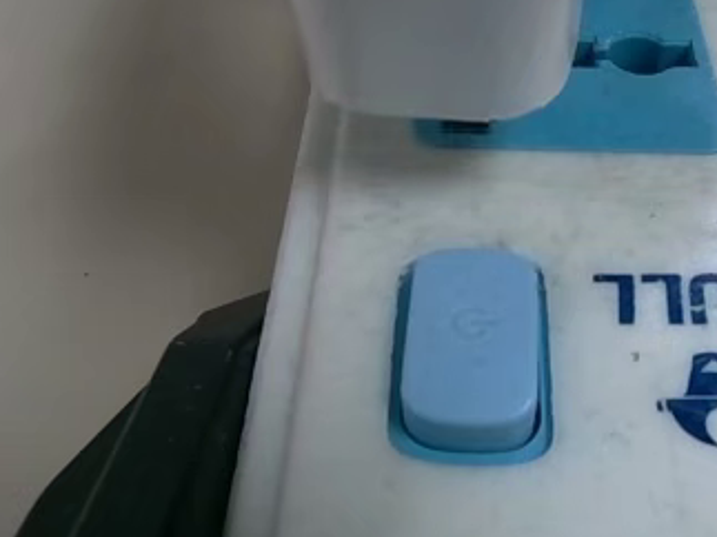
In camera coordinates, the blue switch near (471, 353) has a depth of 73 mm.
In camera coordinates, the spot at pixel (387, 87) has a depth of 82 mm.
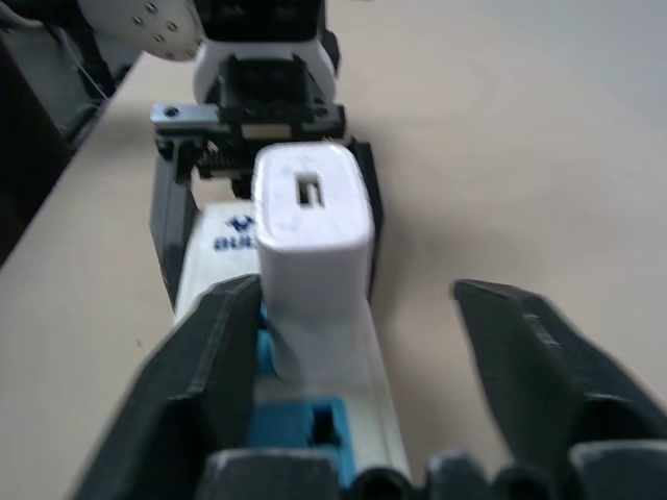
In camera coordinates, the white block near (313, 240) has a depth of 90 mm.
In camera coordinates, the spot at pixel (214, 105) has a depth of 182 mm.
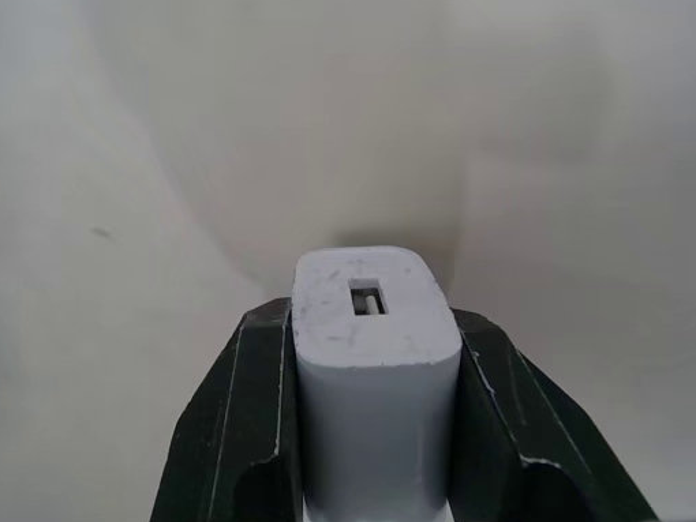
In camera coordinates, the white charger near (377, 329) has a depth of 75 mm.
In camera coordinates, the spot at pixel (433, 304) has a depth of 80 mm.
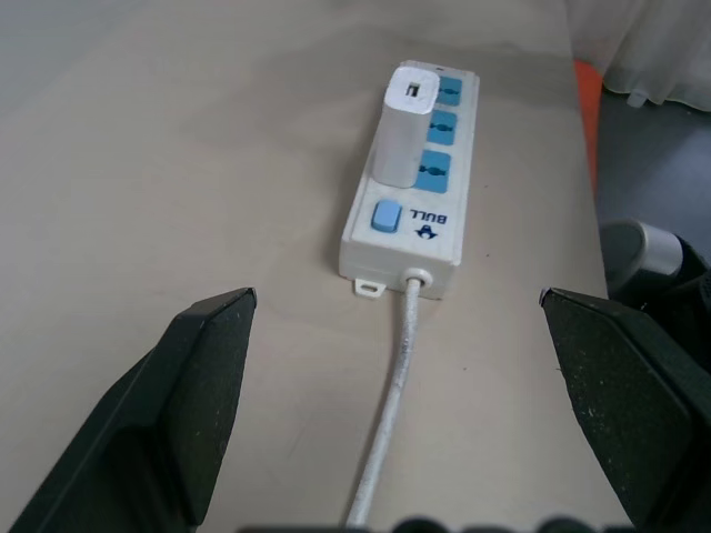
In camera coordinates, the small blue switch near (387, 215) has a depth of 208 mm.
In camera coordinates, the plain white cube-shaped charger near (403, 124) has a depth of 196 mm.
